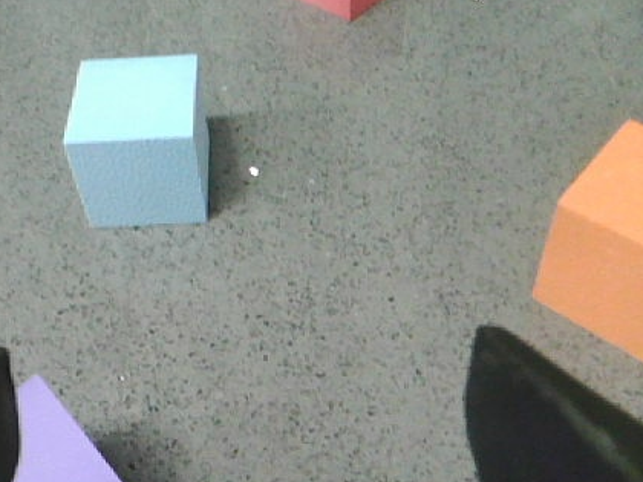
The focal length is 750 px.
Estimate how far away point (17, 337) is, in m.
0.342
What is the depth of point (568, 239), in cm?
29.3
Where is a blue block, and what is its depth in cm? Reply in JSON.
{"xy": [138, 127], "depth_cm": 34.4}
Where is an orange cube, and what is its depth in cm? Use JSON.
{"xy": [634, 259], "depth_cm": 27.5}
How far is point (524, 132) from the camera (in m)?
0.401
